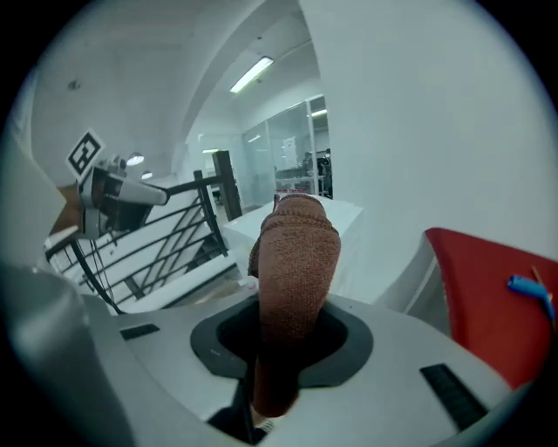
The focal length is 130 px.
| lens-to-pixel x=293, y=252 distance | 7.4 cm |
| nearer of the cloth @ x=292, y=261 and the dispenser @ x=341, y=216 | the cloth |
| point-to-point distance the dispenser @ x=341, y=216–the cloth @ x=292, y=261 | 24.1 cm |
| pixel x=240, y=124 distance to camera | 344.1 cm |
| pixel x=170, y=299 z-depth | 98.6 cm |
